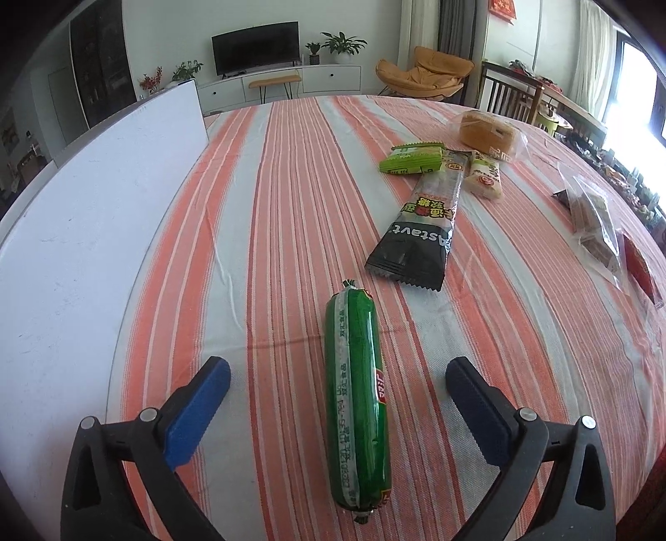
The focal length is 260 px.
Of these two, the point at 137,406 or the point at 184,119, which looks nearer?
the point at 137,406

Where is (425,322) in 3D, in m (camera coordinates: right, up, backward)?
(0.046, -0.019, -0.126)

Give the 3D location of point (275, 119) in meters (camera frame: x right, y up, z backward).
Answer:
(-0.093, 0.254, -0.322)

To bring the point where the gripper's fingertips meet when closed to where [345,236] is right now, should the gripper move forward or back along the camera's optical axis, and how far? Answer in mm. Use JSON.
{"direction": "forward", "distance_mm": 32}

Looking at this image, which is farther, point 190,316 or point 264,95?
point 264,95

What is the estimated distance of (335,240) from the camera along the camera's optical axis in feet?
0.527

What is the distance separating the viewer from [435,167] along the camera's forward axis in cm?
18.8

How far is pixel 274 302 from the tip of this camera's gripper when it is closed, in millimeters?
42

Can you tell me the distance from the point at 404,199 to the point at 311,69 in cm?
261.6

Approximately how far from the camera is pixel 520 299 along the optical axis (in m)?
0.133

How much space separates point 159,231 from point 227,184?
7.6 cm

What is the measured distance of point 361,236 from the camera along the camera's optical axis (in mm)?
163

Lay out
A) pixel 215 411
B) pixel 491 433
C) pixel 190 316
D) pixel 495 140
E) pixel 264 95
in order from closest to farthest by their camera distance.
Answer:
pixel 491 433, pixel 215 411, pixel 190 316, pixel 495 140, pixel 264 95

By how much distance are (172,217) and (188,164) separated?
0.090 m

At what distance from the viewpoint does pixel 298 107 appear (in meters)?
0.359

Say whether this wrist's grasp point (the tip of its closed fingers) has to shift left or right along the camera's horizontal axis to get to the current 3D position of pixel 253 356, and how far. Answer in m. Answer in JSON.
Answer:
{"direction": "left", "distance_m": 0.040}

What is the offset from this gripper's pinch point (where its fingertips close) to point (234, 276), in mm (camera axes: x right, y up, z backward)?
(-60, 41, -13)

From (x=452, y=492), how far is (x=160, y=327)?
0.173m

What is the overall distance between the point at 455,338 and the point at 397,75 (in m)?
2.183

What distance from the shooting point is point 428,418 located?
0.320 feet

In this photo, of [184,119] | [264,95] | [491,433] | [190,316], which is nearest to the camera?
[491,433]

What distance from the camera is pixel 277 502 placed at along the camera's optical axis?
0.076 meters

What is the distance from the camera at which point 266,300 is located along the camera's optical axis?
13.4 cm

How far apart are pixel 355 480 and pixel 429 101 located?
0.628m

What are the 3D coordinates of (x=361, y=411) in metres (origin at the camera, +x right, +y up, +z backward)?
(0.009, -0.043, -0.081)

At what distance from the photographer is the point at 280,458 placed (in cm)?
8.8

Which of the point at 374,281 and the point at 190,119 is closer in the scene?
the point at 374,281
